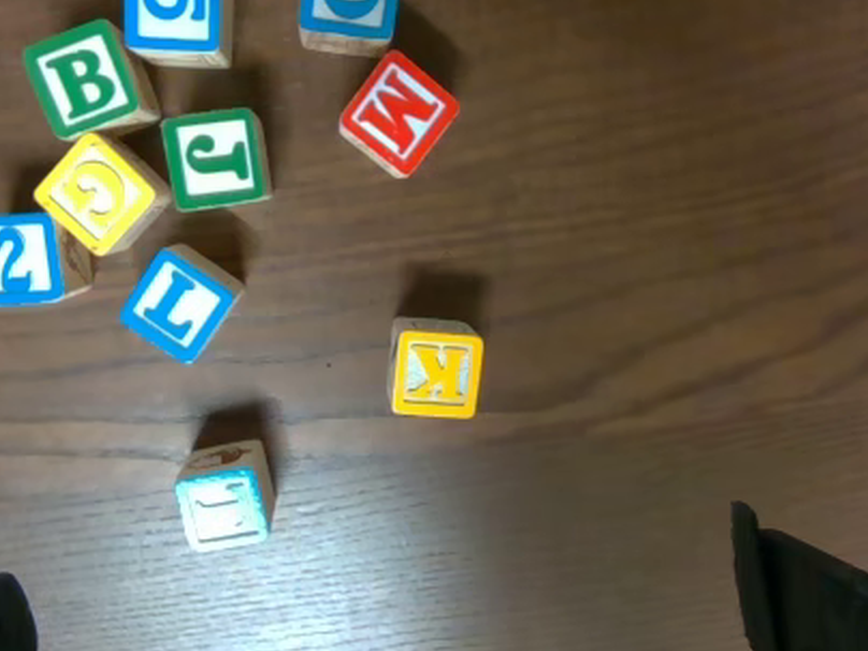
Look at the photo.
Question: Vertically, in the tool's frame, how far is it from the tool tip's line to the yellow cube at [104, 196]? Answer in cm. Answer in a sentence.
Answer: In the gripper's frame, the yellow cube at [104, 196] sits relative to its pointing line, up or down, at 2.3 cm up.

Question: Along the gripper's forward direction, how far do the fingertips have left to the yellow cube at [104, 196]? Answer in cm. Answer in a sentence.
Answer: The yellow cube at [104, 196] lies ahead of the gripper tips, along the gripper axis, by 16.0 cm.

Question: left or right of the jaws: the blue-faced cube at [224, 486]
Answer in a sentence.
Answer: The lateral correction needed for the blue-faced cube at [224, 486] is to the left.

Question: State the lateral offset of the yellow cube at [104, 196] with respect to the gripper tips. Answer in cm. Answer in a sentence.
Answer: The lateral move that lines the hand up with the yellow cube at [104, 196] is 8.7 cm left.

